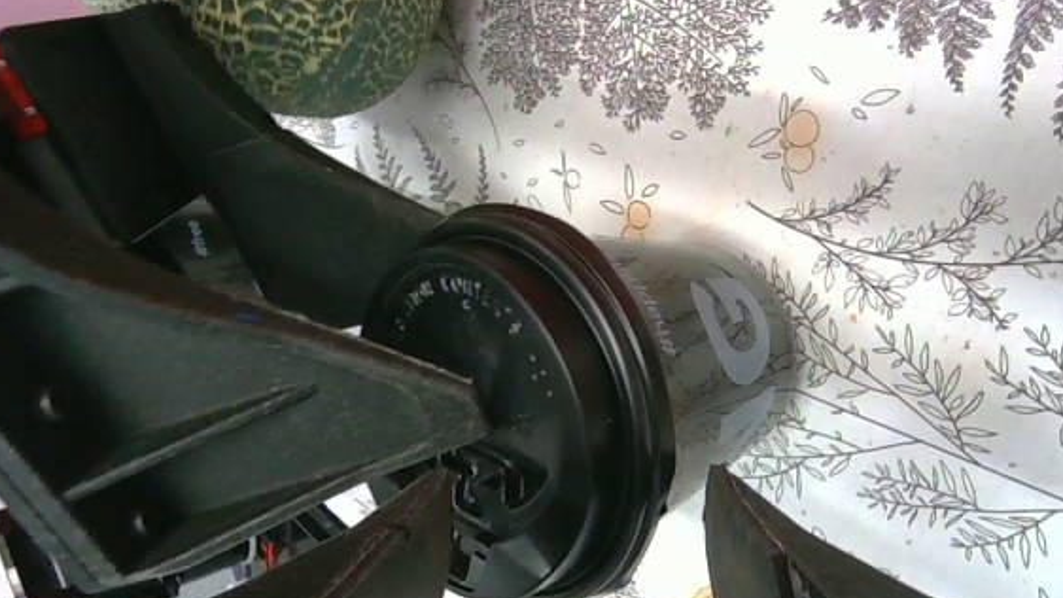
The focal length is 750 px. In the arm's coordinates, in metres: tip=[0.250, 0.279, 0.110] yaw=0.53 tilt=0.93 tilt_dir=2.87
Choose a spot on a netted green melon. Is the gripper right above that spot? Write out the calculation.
Netted green melon: pixel (316, 16)
Spot straight below the gripper: (578, 488)
Error right in the picture ≈ -0.124 m
Error up in the picture ≈ 0.107 m
Picture right, in the arm's axes = (cos(yaw), sin(yaw)) = (cos(0.53), sin(0.53)) = (0.863, 0.506)
Picture up, in the arm's axes = (-sin(yaw), cos(yaw)) = (-0.506, 0.863)
Move = error right · picture right + error up · picture up = -0.124 · (0.863, 0.506) + 0.107 · (-0.506, 0.863) = (-0.161, 0.030) m
Target = tip + move = (0.250, 0.279) + (-0.161, 0.030) = (0.089, 0.309) m
Length of the move = √((-0.161)² + 0.030²) = 0.164 m
Lined up (within 0.02 m)? 0.164 ≥ 0.02, so no
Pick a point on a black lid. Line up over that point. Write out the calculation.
Black lid: pixel (505, 299)
Spot straight below the gripper: (578, 488)
Error right in the picture ≈ -0.014 m
Error up in the picture ≈ 0.036 m
Picture right, in the arm's axes = (cos(yaw), sin(yaw)) = (cos(0.53), sin(0.53)) = (0.863, 0.506)
Picture up, in the arm's axes = (-sin(yaw), cos(yaw)) = (-0.506, 0.863)
Move = error right · picture right + error up · picture up = -0.014 · (0.863, 0.506) + 0.036 · (-0.506, 0.863) = (-0.030, 0.024) m
Target = tip + move = (0.250, 0.279) + (-0.030, 0.024) = (0.220, 0.303) m
Length of the move = √((-0.030)² + 0.024²) = 0.038 m
Lined up already (within 0.02 m)? 0.038 ≥ 0.02, so no
